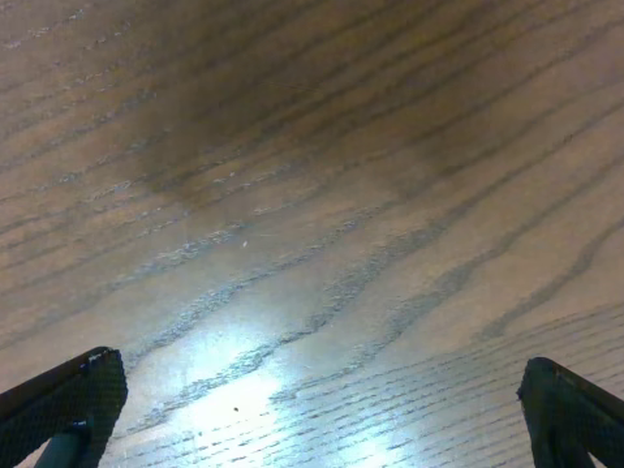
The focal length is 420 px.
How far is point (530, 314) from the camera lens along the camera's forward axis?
0.150 m

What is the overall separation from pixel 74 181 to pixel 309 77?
85 millimetres

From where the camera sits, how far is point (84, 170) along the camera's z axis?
14.1cm

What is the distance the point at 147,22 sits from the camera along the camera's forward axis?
132 millimetres

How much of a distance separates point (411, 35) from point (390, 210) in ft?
0.184

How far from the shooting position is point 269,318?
0.495 feet

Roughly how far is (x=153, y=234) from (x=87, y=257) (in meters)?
0.025

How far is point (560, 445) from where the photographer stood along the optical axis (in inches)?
3.27

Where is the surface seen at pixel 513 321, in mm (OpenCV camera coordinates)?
(73, 31, 150)

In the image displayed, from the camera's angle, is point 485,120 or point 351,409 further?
point 351,409

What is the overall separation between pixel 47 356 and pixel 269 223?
9.5 cm

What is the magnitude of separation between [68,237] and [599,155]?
0.183 metres

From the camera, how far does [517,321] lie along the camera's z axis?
0.494ft

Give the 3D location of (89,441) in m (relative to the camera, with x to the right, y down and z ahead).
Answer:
(-0.044, 0.041, 0.085)

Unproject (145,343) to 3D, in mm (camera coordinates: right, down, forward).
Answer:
(-60, 39, 153)

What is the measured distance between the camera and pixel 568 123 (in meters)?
0.137

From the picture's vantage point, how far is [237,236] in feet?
0.477

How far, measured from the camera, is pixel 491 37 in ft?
0.434

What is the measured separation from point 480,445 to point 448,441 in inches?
0.49
